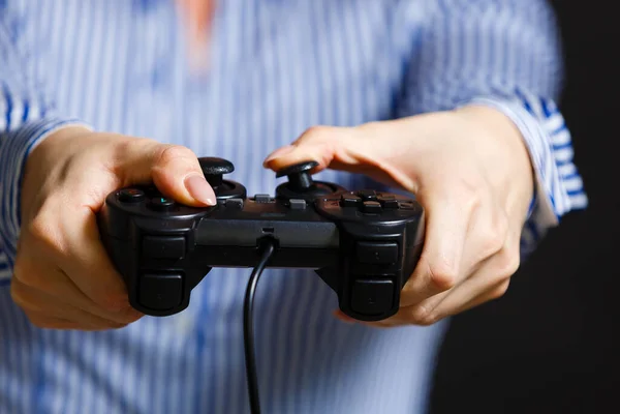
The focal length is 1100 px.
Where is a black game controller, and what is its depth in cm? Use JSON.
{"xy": [239, 224], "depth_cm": 50.9}
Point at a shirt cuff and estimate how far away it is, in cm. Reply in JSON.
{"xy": [545, 156], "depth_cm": 64.2}
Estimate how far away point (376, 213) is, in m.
0.513
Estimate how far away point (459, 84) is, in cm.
71.7
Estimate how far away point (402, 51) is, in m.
0.755
